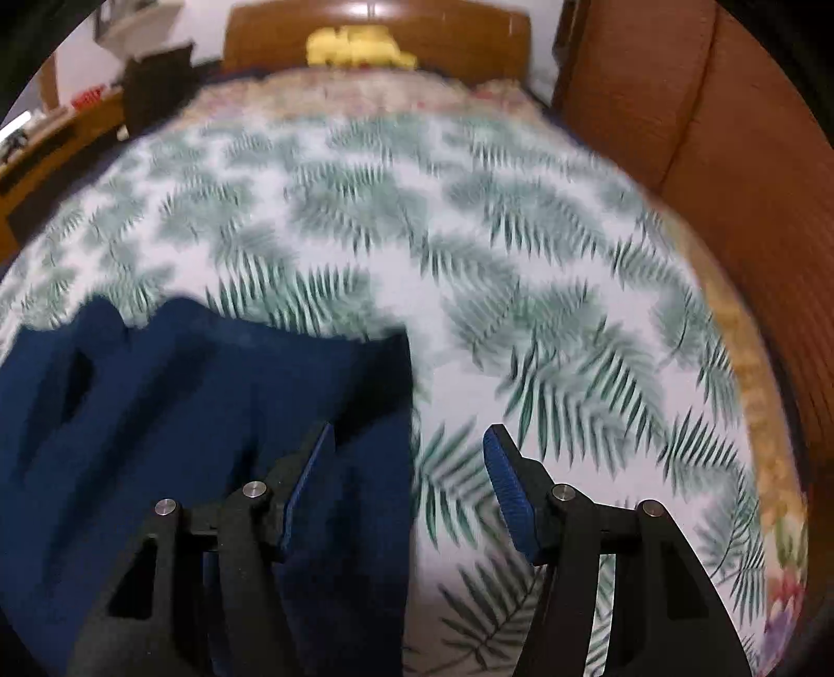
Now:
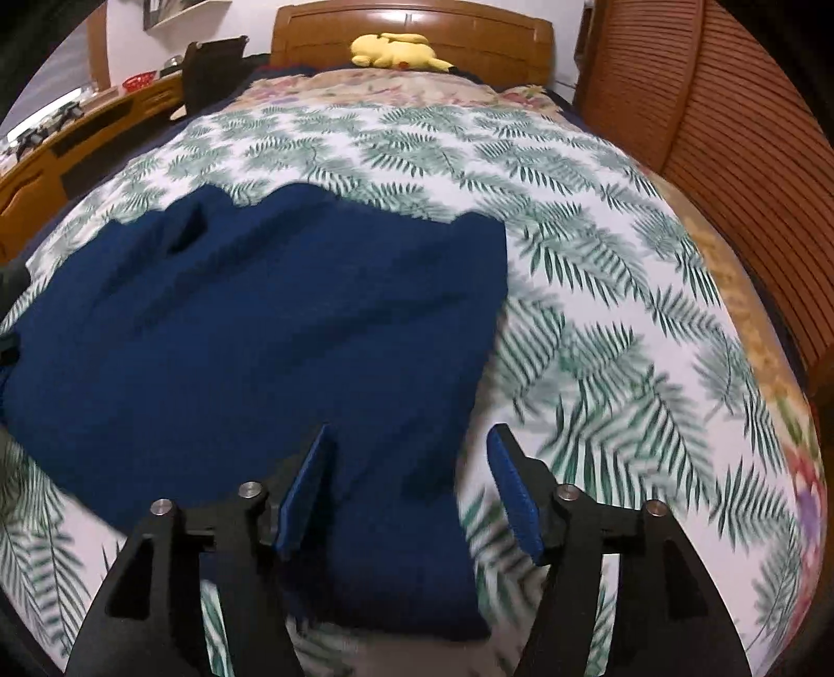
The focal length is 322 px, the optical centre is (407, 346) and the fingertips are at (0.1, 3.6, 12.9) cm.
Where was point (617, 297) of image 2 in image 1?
[626, 453]
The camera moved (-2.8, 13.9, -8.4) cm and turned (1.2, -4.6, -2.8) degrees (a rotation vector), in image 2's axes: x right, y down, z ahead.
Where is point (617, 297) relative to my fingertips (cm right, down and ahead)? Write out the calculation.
In image 1: (626, 453)
Lens distortion: too large to triangulate
Depth ≈ 25.5 cm
Right of the camera ≈ 19.9 cm
Down from the camera ≈ -4.6 cm
Offset = (right, down, depth) − fingertips = (19.9, -4.6, 25.5) − (0.1, 3.6, 12.9) = (19.8, -8.2, 12.6) cm
Would the fingertips close on that exact spot? no
